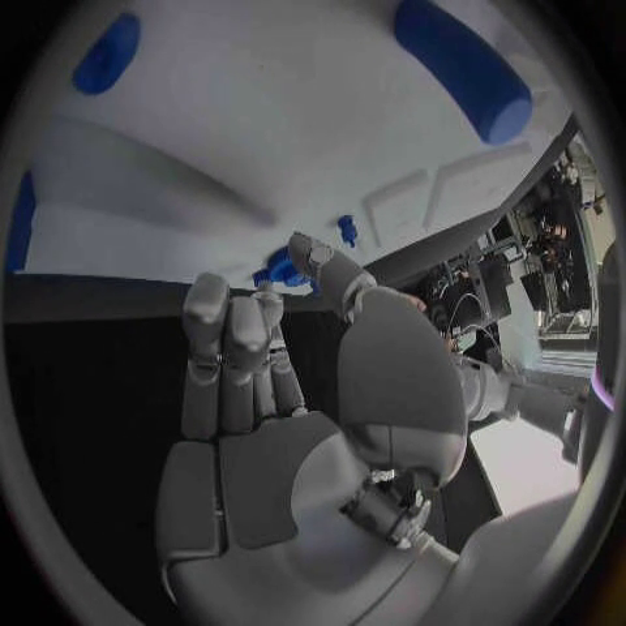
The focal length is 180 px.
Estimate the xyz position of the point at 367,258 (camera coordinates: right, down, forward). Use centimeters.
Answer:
(9.1, -6.6, 25.8)

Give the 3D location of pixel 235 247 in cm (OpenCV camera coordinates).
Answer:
(-5.7, -4.1, 12.8)

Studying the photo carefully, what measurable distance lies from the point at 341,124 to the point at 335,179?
0.035 m

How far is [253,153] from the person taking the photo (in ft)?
0.209

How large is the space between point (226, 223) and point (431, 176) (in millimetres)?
153

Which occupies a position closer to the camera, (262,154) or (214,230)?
(262,154)

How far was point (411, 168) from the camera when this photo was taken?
0.094 m

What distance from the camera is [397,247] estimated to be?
237 millimetres

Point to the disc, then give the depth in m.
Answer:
(275, 273), 0.167 m

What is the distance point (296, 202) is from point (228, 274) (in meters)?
0.095

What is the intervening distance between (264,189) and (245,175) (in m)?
0.015

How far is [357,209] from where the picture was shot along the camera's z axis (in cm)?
13.1

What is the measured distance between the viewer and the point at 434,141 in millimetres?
70

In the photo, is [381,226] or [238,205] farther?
[381,226]

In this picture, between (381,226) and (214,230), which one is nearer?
(214,230)

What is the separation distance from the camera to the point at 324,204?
11.6cm

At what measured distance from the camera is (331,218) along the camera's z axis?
13.5cm

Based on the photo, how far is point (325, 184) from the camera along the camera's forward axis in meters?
0.097
